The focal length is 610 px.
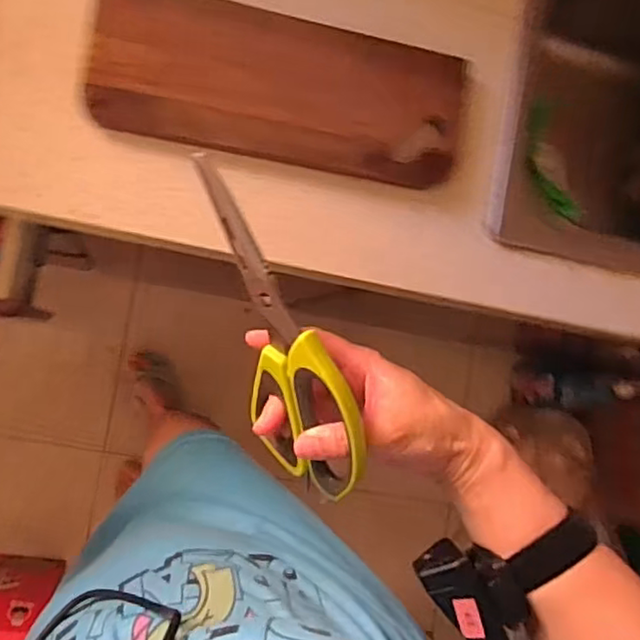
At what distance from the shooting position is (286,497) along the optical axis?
622 mm

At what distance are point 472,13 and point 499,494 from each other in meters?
0.45

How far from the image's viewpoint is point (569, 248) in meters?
0.63

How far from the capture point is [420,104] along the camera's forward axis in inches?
21.46

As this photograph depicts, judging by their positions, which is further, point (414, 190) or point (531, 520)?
point (414, 190)

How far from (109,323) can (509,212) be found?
0.86 m

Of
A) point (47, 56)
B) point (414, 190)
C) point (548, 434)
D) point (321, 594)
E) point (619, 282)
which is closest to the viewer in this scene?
point (321, 594)

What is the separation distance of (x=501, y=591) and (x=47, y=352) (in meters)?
1.05

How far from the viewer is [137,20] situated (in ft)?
1.59

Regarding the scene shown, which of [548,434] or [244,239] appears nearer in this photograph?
[244,239]

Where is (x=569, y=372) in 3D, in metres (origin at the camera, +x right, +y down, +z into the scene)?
(0.505, 0.108, 1.364)

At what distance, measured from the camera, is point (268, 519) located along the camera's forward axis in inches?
22.31

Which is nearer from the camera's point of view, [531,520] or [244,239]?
[244,239]

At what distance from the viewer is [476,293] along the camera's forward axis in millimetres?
610

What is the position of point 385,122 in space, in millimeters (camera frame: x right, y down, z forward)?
(53, -173, 542)

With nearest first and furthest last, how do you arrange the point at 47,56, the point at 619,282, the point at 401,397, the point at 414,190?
the point at 401,397 → the point at 47,56 → the point at 414,190 → the point at 619,282

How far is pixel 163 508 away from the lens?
0.58 metres

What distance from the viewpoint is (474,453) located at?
0.38 m

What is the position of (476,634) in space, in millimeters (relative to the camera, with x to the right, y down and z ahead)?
(84, 175, 359)

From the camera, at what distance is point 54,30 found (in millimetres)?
494

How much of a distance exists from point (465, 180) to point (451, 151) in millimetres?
31

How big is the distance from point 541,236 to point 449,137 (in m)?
0.13

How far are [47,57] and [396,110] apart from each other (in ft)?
1.01
